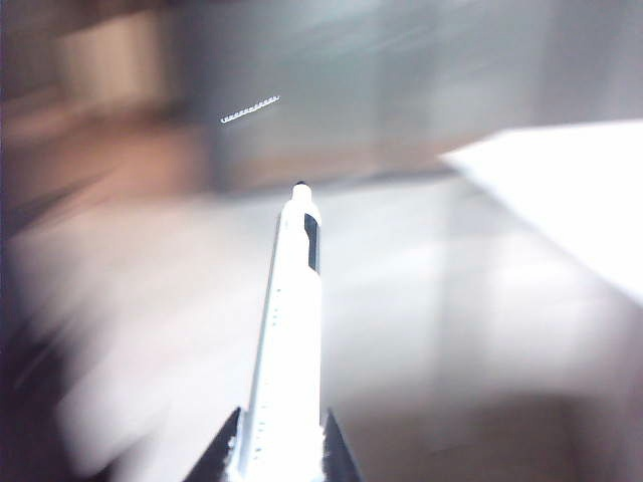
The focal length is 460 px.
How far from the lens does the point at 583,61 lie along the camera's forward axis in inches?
22.75

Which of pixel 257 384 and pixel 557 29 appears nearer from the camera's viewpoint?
pixel 257 384

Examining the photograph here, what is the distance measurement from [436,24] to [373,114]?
12.9 cm

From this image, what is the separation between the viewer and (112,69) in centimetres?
60.4

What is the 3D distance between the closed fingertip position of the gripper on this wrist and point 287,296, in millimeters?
31

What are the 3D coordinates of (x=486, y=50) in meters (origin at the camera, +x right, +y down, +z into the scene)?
(0.198, -0.235, 0.570)

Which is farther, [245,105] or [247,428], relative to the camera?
[245,105]

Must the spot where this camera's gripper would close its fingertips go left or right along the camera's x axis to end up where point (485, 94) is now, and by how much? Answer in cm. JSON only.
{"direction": "right", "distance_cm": 21.4}

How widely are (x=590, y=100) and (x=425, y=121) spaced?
214 millimetres

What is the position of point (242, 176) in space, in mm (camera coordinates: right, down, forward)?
(-117, -88, 630)

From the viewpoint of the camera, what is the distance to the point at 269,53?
0.564m

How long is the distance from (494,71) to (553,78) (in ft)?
0.251

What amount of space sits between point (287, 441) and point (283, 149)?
0.557m

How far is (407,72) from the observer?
58.0 cm

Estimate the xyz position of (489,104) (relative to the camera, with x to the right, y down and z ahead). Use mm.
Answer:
(212, -176, 598)

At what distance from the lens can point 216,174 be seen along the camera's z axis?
628 millimetres

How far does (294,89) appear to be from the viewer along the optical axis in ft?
1.916

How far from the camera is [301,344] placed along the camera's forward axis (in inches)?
4.22

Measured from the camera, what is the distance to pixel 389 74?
580mm

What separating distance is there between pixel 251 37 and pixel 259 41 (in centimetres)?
1.0

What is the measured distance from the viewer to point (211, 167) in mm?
624

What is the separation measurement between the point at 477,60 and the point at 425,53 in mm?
67

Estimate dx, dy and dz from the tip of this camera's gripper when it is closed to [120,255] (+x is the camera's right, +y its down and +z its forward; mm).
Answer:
(-252, -17, 481)

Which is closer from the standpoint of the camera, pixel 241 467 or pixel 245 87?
pixel 241 467
